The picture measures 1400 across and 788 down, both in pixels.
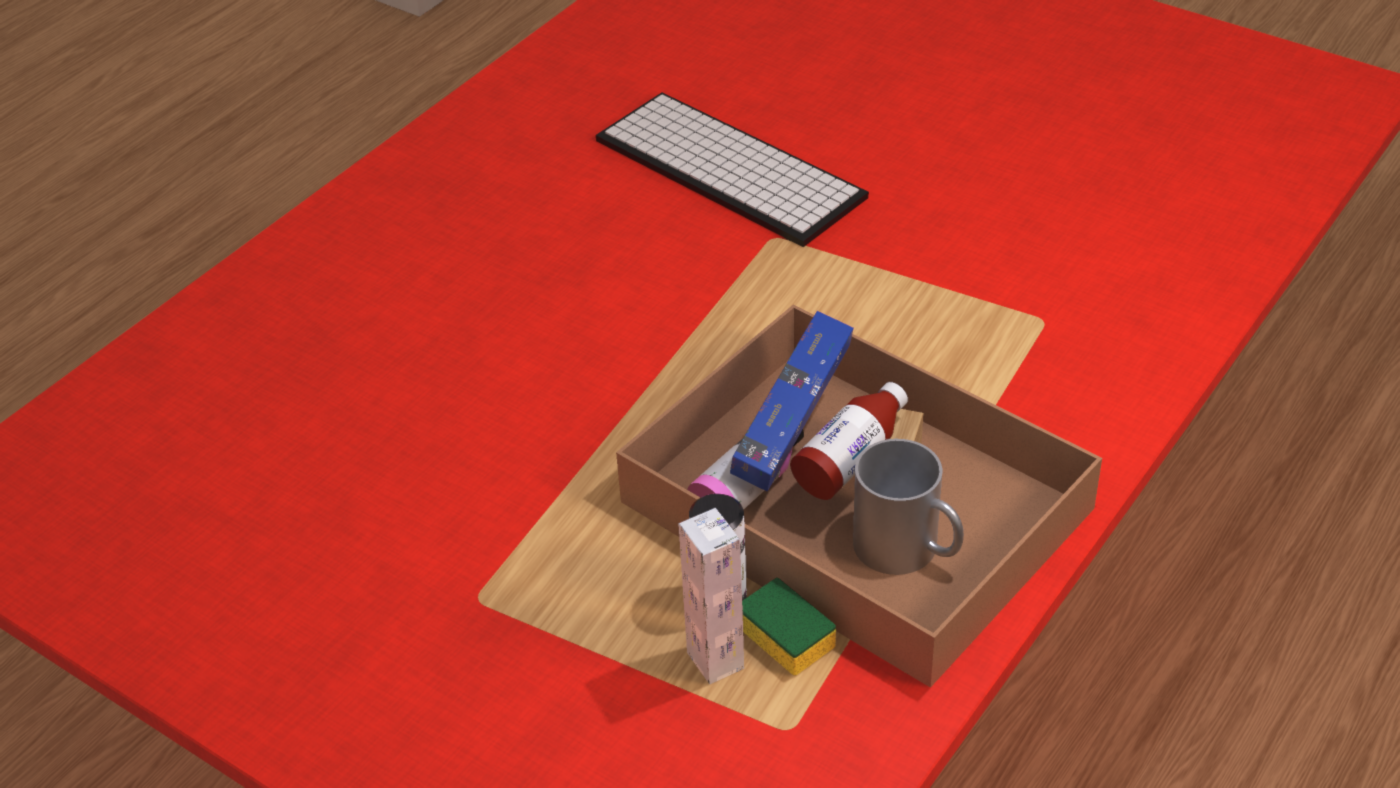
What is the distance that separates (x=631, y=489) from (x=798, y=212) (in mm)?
524

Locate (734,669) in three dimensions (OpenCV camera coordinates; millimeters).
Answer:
(34, 268, 1784)

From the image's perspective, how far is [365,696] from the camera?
178.5 cm

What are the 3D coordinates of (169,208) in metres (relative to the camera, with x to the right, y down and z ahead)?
(-1.035, -0.362, 3.586)

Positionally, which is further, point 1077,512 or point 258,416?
point 258,416

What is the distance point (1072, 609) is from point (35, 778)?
1.528 meters

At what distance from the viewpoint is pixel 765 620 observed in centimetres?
179.2

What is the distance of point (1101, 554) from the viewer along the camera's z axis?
284.2 centimetres

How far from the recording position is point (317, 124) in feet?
12.397

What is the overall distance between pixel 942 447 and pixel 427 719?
631 millimetres

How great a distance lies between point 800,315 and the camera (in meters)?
2.071

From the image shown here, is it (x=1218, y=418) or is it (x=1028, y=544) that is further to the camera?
(x=1218, y=418)

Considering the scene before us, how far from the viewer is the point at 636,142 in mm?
2417

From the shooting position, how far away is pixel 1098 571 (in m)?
2.817

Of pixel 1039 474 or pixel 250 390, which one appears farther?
pixel 250 390

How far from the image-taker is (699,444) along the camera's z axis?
201.9 cm

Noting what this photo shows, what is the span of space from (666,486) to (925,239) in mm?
576
